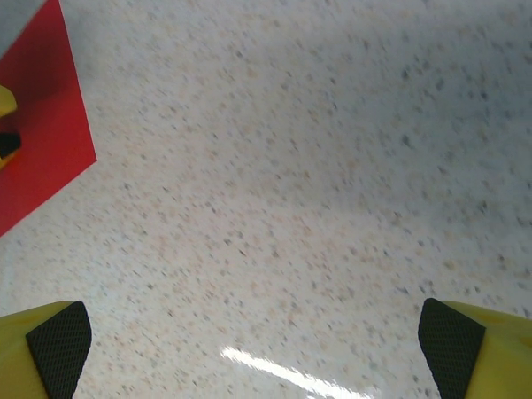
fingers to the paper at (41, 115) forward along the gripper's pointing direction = 0.253 m
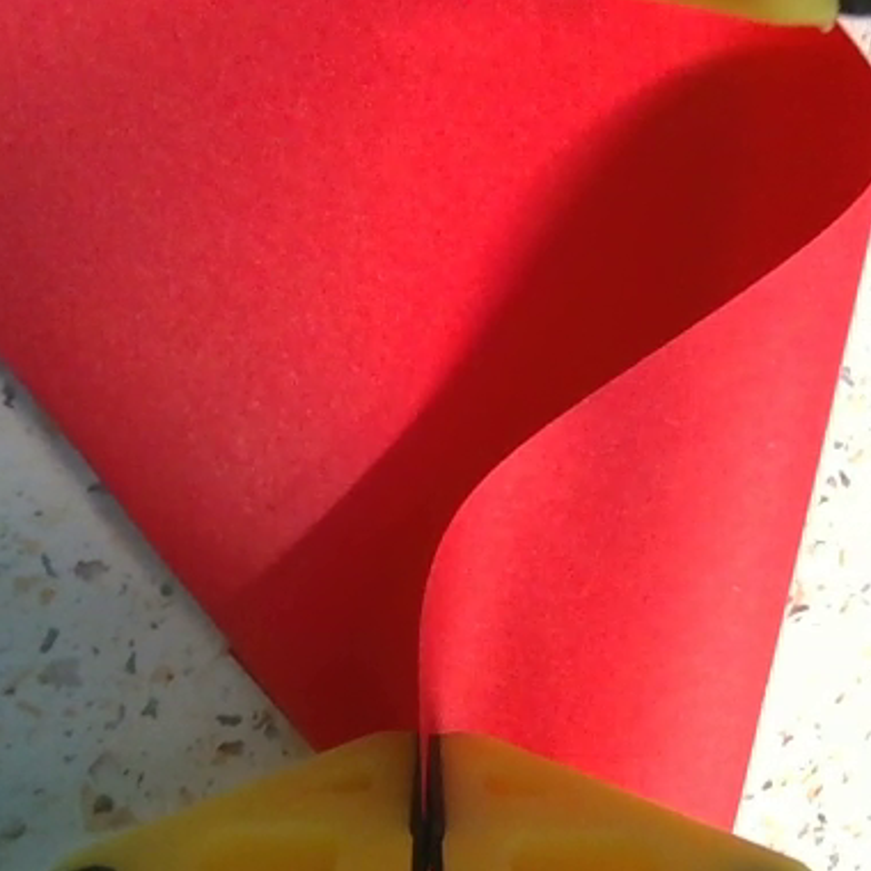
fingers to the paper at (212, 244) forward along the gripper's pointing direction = 0.012 m
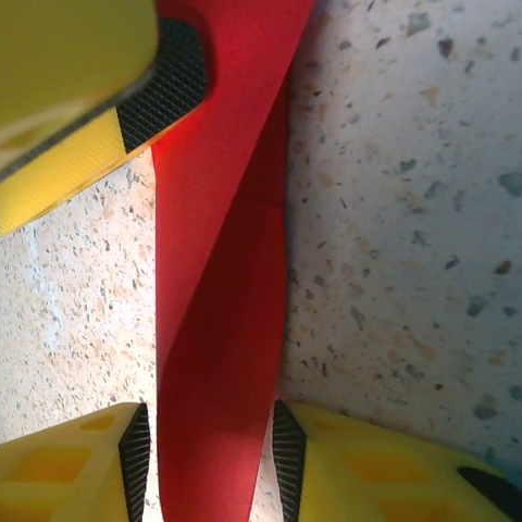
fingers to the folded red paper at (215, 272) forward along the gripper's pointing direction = 0.014 m
